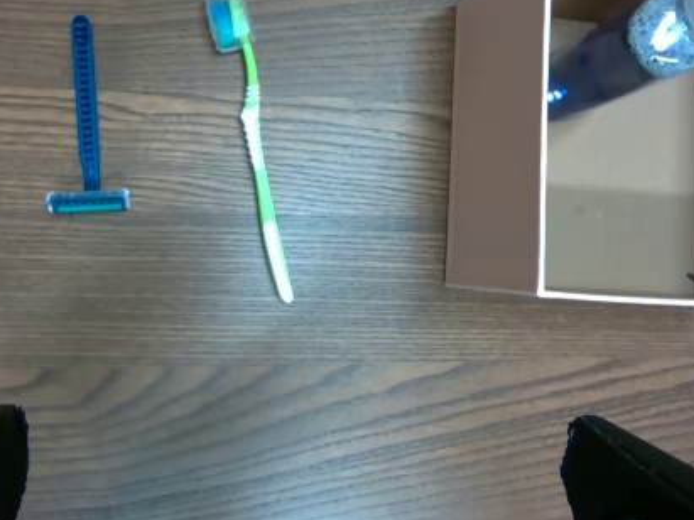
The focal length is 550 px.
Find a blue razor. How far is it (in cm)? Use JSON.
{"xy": [92, 201], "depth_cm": 30.5}
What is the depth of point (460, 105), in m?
0.34
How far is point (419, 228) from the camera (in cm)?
34.5
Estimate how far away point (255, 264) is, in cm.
32.9
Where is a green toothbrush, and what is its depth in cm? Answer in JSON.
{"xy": [227, 12], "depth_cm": 32.1}
